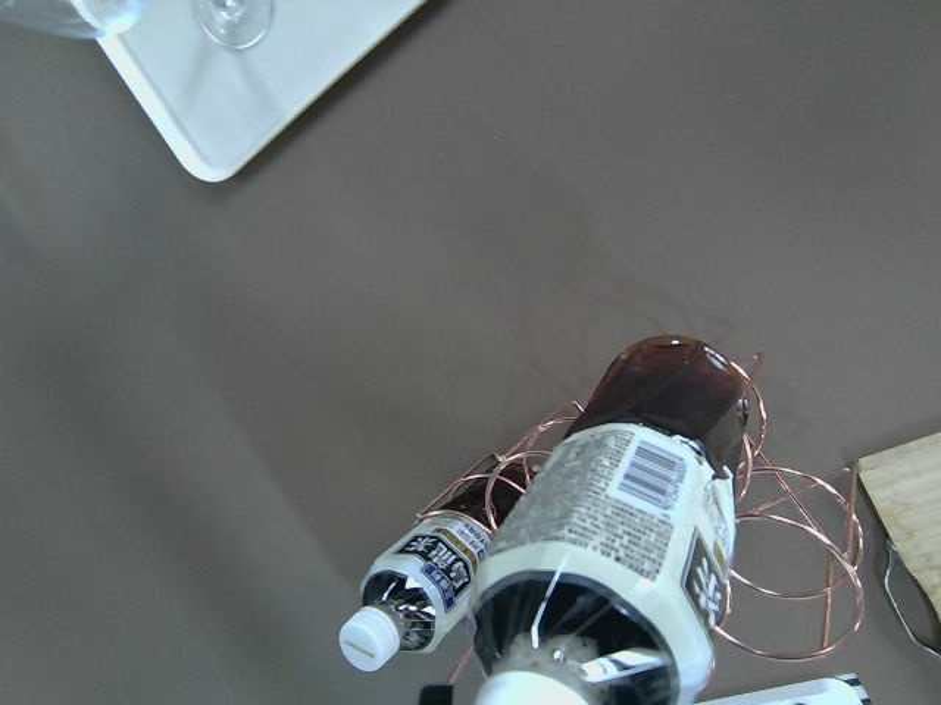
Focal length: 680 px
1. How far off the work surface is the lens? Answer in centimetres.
46.2 cm.
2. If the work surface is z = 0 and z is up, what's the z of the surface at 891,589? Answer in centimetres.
0.0 cm.
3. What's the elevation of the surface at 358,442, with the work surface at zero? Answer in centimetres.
0.0 cm.
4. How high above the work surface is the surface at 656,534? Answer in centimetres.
30.9 cm.
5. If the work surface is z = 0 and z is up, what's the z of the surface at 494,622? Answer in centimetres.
33.5 cm.
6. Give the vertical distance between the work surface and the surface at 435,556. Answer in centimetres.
15.7 cm.
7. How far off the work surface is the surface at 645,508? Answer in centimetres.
30.0 cm.
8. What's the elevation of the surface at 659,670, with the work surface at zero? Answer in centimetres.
33.9 cm.
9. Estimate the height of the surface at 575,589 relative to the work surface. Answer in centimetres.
33.0 cm.
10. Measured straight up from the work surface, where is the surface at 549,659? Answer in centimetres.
34.5 cm.
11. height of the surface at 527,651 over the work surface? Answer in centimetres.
34.2 cm.
